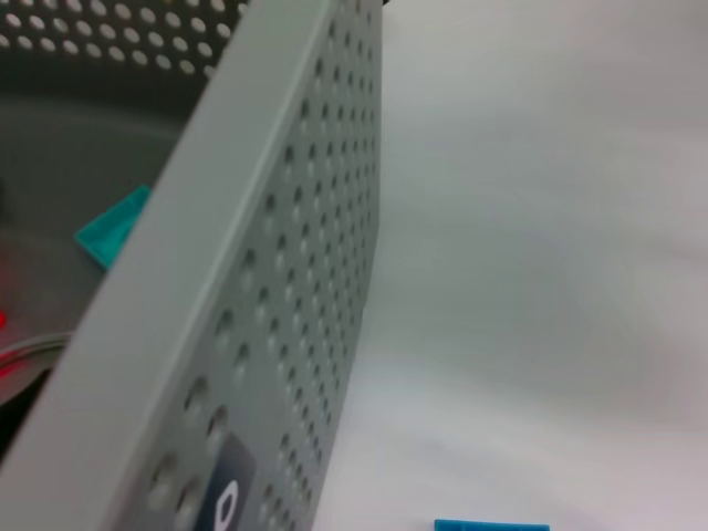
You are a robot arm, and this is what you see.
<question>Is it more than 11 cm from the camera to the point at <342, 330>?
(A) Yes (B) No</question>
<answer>A</answer>
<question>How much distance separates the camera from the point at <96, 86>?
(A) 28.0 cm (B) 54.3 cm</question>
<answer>A</answer>
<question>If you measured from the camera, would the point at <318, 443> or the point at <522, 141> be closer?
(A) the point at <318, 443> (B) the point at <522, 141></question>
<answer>A</answer>
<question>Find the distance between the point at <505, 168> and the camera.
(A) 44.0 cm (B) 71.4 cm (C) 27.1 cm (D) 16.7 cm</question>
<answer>C</answer>
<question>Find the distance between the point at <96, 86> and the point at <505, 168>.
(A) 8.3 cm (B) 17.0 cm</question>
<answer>B</answer>
